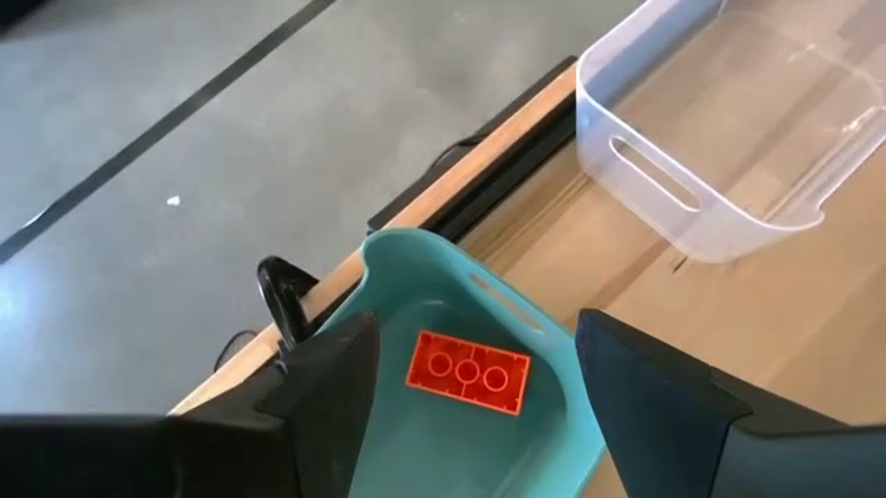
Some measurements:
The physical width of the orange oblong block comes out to three centimetres.
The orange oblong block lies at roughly twenty-five centimetres from the camera.
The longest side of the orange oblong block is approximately seven centimetres.
